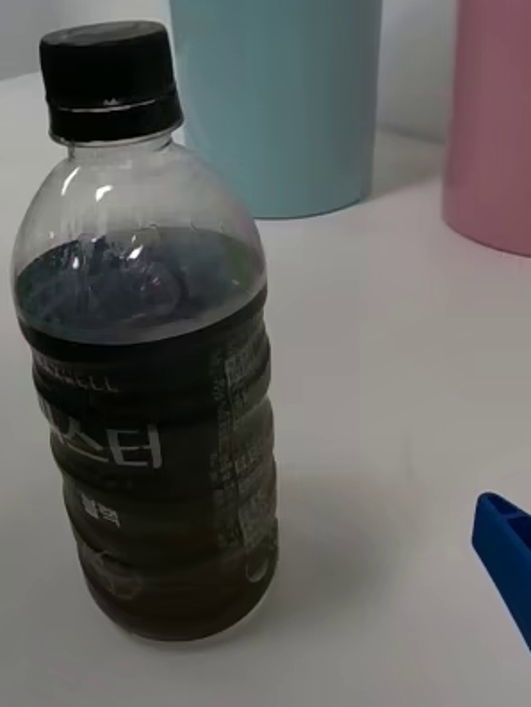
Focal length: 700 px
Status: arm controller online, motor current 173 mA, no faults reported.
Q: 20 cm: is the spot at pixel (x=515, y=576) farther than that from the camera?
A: no
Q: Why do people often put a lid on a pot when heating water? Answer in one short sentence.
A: A lid keeps heat in, so the water boils faster.
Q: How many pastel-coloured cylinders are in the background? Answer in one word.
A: Two
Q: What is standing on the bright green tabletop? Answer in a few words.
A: The tabletop is white, not green.
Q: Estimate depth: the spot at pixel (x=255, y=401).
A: around 19.4 cm
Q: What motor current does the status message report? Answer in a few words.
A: 173 mA
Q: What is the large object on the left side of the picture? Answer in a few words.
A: A clear bottle of dark drink
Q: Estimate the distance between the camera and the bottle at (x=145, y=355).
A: around 16.4 cm
